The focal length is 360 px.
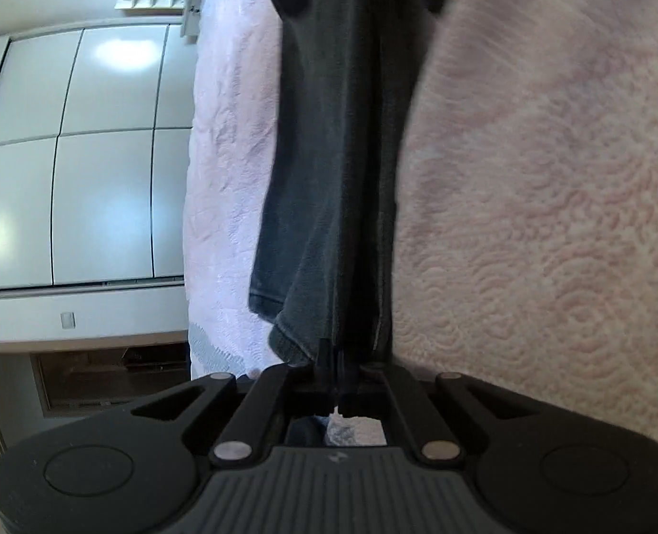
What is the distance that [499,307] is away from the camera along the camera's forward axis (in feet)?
0.324

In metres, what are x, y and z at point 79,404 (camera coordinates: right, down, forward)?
(-1.917, 1.038, 2.085)

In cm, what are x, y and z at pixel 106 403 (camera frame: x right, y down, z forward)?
(-170.8, 103.2, 218.4)

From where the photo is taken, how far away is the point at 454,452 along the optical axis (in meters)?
0.059

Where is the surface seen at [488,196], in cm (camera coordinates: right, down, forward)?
(4.7, -2.1, 9.8)

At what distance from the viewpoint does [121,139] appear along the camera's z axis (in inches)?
64.30

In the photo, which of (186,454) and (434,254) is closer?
(186,454)

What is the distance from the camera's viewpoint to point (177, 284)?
1732mm

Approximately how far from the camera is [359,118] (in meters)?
0.126

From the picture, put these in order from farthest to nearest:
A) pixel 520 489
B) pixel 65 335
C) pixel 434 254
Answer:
pixel 65 335 → pixel 434 254 → pixel 520 489

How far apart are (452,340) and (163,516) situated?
100 millimetres

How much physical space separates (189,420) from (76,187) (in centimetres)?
204.2

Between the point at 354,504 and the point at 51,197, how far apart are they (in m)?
2.130

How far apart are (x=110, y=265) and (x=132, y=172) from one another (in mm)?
510

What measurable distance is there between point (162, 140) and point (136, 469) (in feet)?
6.655

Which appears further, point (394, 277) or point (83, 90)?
point (83, 90)

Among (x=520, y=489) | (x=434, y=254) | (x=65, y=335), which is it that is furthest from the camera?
(x=65, y=335)

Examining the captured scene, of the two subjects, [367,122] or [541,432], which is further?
[367,122]

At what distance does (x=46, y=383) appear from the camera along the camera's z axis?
6.507 ft

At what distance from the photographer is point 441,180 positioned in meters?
0.111

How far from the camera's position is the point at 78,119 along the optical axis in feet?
4.975

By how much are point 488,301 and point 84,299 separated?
195.9cm

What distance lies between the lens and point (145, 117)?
5.512 ft
